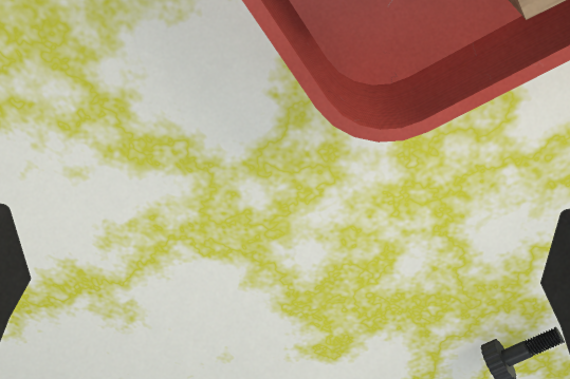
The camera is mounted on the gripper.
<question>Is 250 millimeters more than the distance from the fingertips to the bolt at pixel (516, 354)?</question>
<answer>yes</answer>
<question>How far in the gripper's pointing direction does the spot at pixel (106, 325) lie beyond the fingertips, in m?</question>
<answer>about 0.056 meters</answer>
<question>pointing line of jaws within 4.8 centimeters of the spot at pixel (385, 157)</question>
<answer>yes</answer>
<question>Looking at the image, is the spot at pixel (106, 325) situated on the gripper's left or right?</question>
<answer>left</answer>
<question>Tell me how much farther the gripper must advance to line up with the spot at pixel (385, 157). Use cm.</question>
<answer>about 5.5 centimeters</answer>
